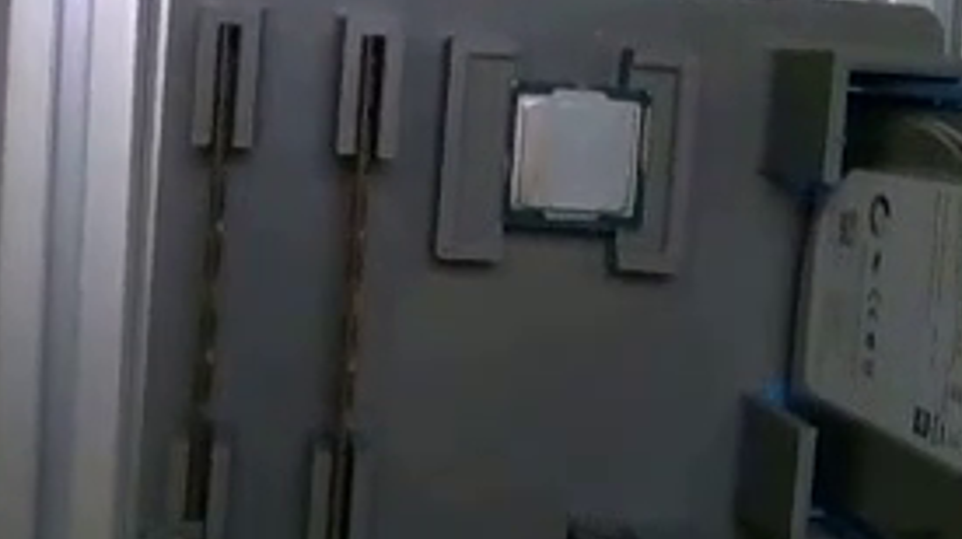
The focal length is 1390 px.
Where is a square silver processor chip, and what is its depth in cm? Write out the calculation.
Position in the image: (578, 138)
Edges: (573, 226), (580, 90)
Apparent size = √((580 - 573)² + (226 - 90)²) = 136 px
True size ≈ 3.5 cm
Depth = focal length × true size / apparent size = 1390 × 3.5 / 136 = 35.8 cm
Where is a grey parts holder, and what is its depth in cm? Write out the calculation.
Position in the image: (554, 330)
Edges: (152, 320), (788, 358)
Apparent size = √((788 - 152)² + (358 - 320)²) = 637 px
True size ≈ 17.0 cm
Depth = focal length × true size / apparent size = 1390 × 17.0 / 637 = 37.1 cm
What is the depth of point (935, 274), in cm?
29.8
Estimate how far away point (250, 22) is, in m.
0.337
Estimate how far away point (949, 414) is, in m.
0.288
